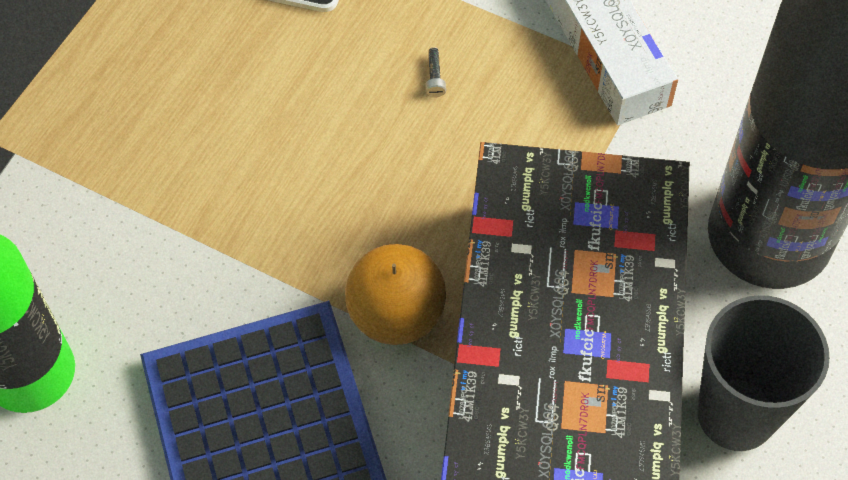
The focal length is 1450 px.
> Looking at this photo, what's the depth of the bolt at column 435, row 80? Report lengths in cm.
Around 105.6 cm
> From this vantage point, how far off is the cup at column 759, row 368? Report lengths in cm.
Around 93.4 cm
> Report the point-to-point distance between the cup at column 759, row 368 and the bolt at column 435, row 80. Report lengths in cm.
Around 31.3 cm
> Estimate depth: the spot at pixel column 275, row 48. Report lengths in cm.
Around 109.0 cm
